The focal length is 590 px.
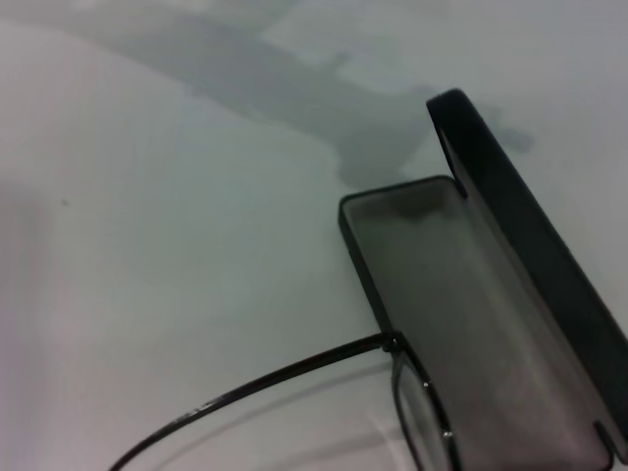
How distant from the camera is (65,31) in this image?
38.2cm

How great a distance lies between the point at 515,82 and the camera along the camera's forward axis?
378 millimetres

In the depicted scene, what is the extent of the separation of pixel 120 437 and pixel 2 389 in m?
0.057

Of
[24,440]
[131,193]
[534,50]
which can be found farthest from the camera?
[534,50]

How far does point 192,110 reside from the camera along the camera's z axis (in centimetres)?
34.6

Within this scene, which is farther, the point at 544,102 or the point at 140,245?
the point at 544,102

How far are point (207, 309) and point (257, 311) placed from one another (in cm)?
2.3

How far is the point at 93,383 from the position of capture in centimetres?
25.9

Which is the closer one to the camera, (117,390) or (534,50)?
(117,390)

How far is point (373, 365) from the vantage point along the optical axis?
275 mm

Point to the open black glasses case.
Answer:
(471,325)

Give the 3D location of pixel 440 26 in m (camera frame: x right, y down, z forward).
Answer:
(0.079, -0.140, 0.398)

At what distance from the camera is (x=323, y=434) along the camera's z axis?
0.258 meters

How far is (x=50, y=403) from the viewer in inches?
10.03

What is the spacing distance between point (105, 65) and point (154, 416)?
22.1 centimetres

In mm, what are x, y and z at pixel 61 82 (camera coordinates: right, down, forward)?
(-154, -92, 357)

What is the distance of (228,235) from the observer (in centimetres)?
30.2

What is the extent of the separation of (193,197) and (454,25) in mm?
215
